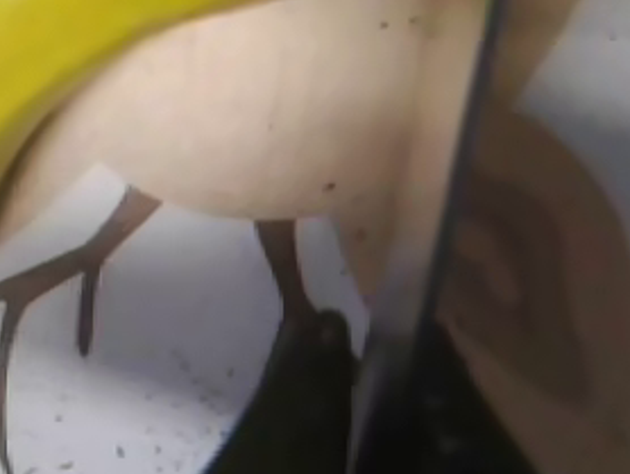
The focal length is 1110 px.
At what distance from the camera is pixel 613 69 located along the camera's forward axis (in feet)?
0.438

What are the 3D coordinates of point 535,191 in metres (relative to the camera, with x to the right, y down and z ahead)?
(0.028, -0.006, 0.138)

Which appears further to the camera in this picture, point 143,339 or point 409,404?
point 143,339

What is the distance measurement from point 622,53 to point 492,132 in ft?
0.060

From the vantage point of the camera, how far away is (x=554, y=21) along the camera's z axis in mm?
132

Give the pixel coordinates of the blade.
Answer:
[481, 57]

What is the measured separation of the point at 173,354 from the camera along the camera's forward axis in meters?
0.146

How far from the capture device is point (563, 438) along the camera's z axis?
0.148 metres

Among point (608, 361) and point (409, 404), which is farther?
point (608, 361)

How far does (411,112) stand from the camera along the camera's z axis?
13.6 cm

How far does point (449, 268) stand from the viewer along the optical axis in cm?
14.1

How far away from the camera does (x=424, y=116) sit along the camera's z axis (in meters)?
0.132

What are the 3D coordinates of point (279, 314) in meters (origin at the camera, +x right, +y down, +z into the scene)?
(-0.004, 0.010, 0.144)

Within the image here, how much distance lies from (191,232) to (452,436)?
5.7cm

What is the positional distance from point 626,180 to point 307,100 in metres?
0.041

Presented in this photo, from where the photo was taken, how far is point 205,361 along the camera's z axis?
146 millimetres
